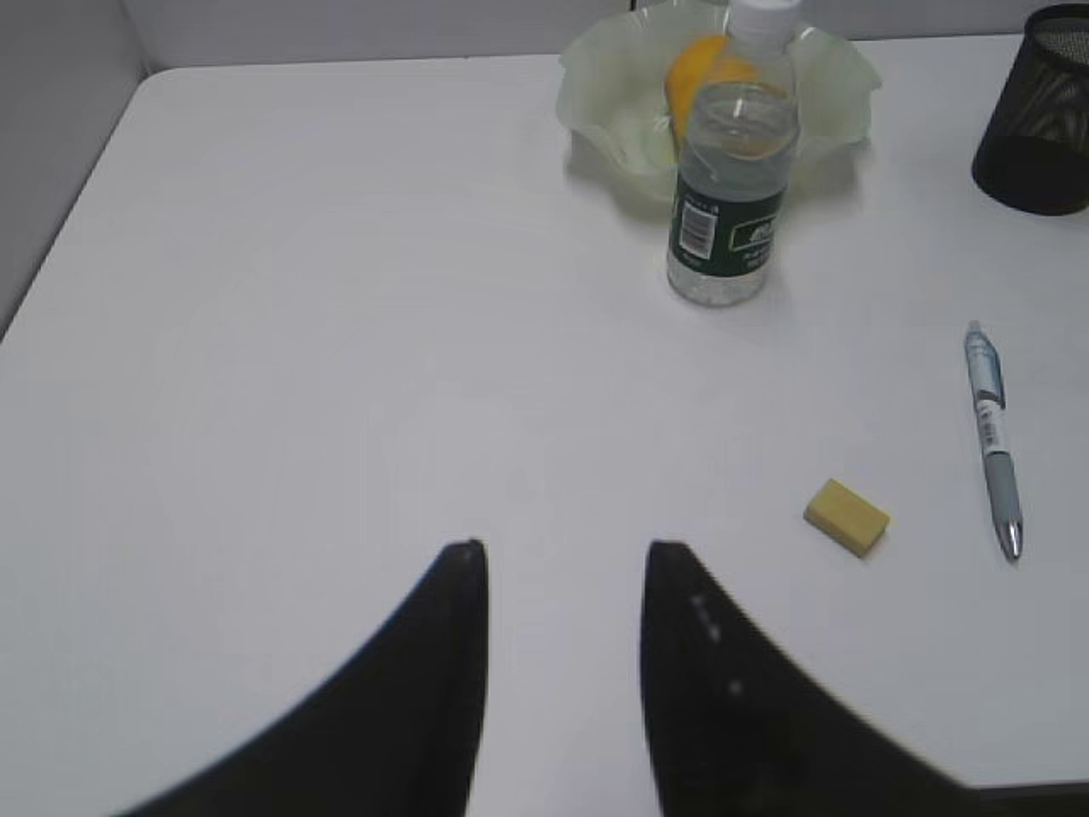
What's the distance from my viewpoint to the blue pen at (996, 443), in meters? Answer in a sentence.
From the viewpoint of this photo, the blue pen at (996, 443) is 0.412 m away.

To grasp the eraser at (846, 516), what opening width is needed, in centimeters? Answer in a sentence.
Side to side, the width of the eraser at (846, 516) is about 2.3 cm.

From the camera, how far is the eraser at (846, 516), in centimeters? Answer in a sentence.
The distance between the lens and the eraser at (846, 516) is 38.5 cm.

